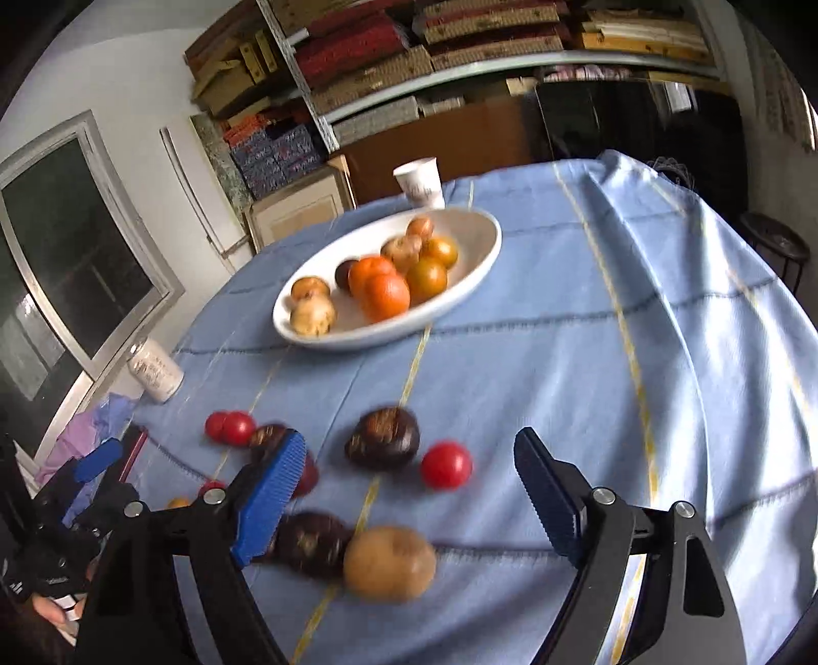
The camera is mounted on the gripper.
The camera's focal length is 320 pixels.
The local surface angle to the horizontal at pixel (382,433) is 8 degrees.
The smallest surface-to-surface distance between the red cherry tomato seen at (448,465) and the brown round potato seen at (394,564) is 27 mm.
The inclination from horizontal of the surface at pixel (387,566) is 17 degrees.
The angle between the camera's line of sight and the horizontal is 37 degrees.
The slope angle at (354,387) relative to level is 0 degrees.
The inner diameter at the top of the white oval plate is 245 mm.
